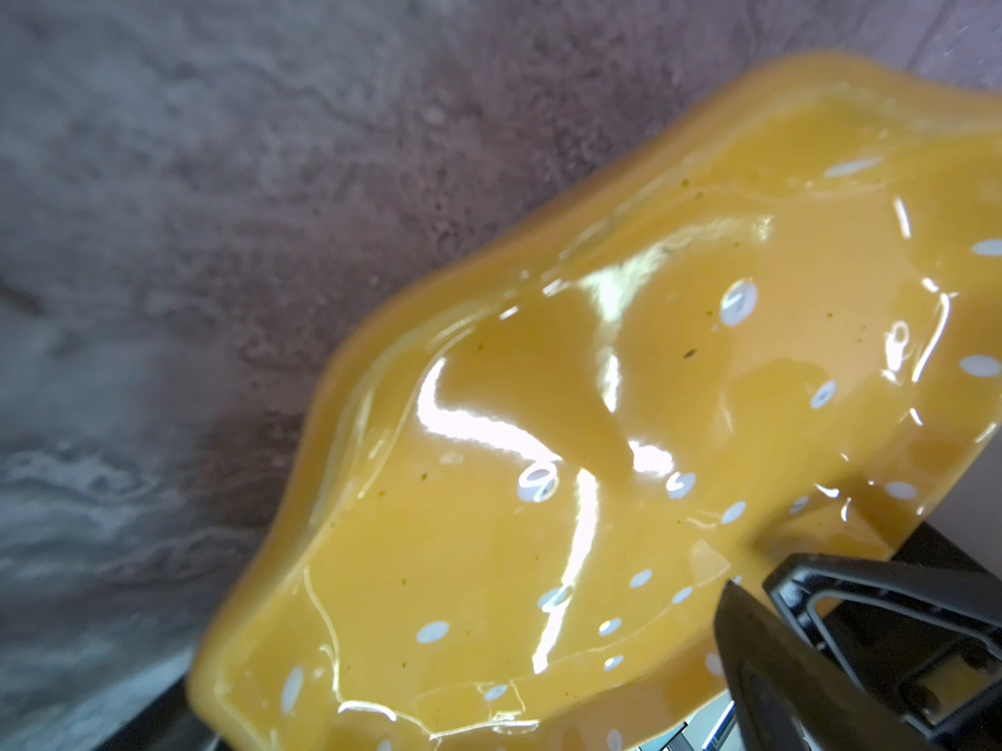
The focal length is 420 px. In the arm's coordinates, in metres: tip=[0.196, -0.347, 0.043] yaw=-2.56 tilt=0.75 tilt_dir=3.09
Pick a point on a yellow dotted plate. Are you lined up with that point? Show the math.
Yellow dotted plate: at (510, 559)
Going straight down, the gripper lands at: (476, 562)
Offset right in the picture ≈ 0.008 m
Offset up in the picture ≈ -0.006 m
Picture right, in the arm's axes = (cos(yaw), sin(yaw)) = (cos(-2.56), sin(-2.56)) = (-0.836, -0.549)
Picture up, in the arm's axes = (-sin(yaw), cos(yaw)) = (0.549, -0.836)
Move = offset right × picture right + offset up × picture up = 0.008 × (-0.836, -0.549) + (-0.006) × (0.549, -0.836) = (-0.010, 0.001) m
New position = tip + move = (0.196, -0.347) + (-0.010, 0.001) = (0.186, -0.346) m
Distance to move = √((-0.010)² + 0.001²) = 0.010 m
Lined up (within 0.02 m)? 0.010 < 0.02, so yes
